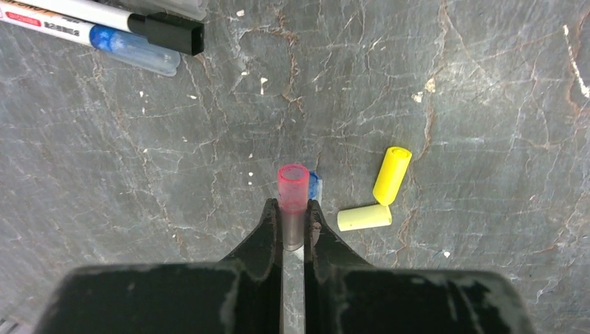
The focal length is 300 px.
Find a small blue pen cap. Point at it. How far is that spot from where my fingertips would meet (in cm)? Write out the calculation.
Where the fingertips would meet: at (295, 205), depth ≈ 14.9 cm
Small blue pen cap: at (128, 46), depth ≈ 14.5 cm
Ahead = object depth - fingertip depth = 14.5 - 14.9 = -0.4 cm
Right of the fingertips ≈ -8.1 cm
Down from the fingertips ≈ -7.7 cm
Straight-line distance = √(ahead² + right² + down²) = √((-0.4)² + (-8.1)² + (-7.7)²) = 11.2 cm
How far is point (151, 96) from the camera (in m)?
0.170
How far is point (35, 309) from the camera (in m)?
0.404
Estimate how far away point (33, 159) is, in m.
0.226
